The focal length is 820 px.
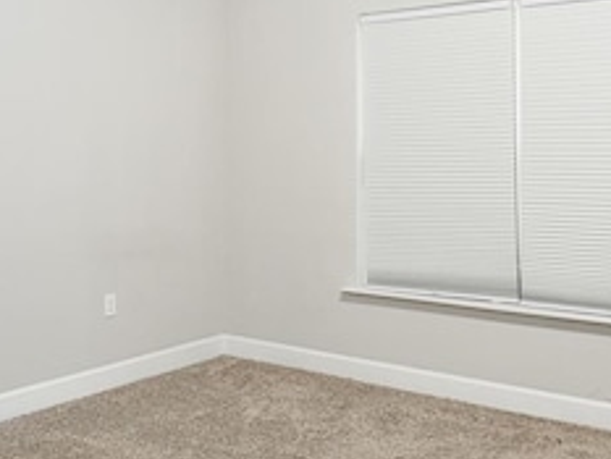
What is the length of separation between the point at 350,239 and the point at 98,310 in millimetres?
1346

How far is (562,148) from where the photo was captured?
3741 millimetres

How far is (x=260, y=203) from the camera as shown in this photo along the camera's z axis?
15.7 feet

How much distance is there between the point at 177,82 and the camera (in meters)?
4.58

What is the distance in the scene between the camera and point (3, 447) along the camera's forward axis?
11.5ft

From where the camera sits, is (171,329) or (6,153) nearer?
(6,153)

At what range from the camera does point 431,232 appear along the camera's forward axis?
4.21 m

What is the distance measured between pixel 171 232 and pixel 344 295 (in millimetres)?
1019

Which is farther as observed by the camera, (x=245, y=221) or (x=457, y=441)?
(x=245, y=221)

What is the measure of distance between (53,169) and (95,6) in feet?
2.80

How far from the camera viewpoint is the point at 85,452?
344 cm

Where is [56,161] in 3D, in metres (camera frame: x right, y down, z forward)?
(-1.19, -0.34, 3.99)

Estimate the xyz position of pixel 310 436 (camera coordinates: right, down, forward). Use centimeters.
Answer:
(3, 87, 360)

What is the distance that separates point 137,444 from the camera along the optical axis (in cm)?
353

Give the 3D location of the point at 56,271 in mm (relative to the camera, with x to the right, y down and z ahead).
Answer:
(-1193, 190, 4029)

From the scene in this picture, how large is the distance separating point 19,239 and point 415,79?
81.8 inches

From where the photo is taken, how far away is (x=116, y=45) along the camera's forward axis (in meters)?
4.22

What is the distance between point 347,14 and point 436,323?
169cm

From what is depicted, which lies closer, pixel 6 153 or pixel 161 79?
pixel 6 153

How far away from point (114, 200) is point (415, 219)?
1558 mm

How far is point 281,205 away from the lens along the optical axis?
469 centimetres
